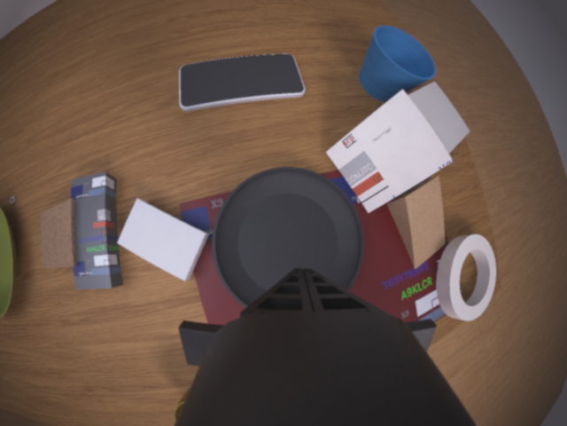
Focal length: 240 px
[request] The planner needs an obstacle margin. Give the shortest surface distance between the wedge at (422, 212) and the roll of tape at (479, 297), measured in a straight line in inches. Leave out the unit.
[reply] 0.2
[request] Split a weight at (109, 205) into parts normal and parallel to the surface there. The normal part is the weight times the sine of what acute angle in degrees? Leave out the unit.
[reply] 1
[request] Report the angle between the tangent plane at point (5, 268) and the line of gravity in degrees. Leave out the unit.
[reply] 90
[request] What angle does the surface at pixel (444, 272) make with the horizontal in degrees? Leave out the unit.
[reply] 90
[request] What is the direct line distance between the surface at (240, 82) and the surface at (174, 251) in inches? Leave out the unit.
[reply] 7.6
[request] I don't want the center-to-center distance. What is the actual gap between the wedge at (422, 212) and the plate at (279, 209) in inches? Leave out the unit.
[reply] 1.9
